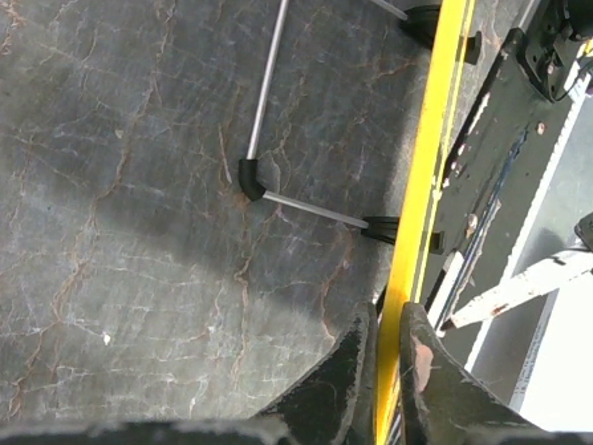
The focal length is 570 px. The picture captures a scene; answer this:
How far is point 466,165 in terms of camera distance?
471 millimetres

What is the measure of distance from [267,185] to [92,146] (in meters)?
0.102

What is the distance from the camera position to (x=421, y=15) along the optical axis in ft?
1.368

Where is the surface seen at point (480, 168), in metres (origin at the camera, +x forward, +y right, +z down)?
(0.482, 0.160, -0.047)

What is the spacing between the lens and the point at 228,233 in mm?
352

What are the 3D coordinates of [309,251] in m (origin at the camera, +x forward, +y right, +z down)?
(0.386, 0.010, 0.020)

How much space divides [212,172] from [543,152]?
34.4 centimetres

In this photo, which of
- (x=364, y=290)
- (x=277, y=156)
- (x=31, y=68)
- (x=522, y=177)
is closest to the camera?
(x=31, y=68)

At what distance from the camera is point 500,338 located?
20.00 inches

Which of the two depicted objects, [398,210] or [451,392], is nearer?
[451,392]

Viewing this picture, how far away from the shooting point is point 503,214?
50.1 centimetres

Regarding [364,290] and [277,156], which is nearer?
[277,156]

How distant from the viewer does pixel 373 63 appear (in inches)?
16.03

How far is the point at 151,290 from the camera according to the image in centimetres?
32.8

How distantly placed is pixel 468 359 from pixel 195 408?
0.250 meters

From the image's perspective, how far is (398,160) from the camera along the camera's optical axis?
42.6cm

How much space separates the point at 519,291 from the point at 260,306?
216mm
